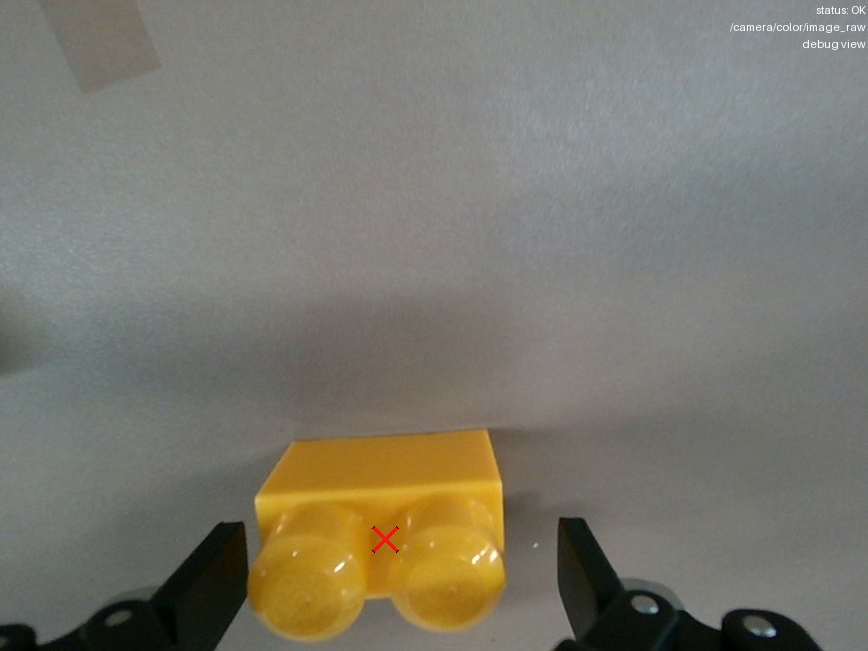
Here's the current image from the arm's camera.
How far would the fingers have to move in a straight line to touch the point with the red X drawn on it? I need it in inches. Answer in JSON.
{"answer_in": 1.4}
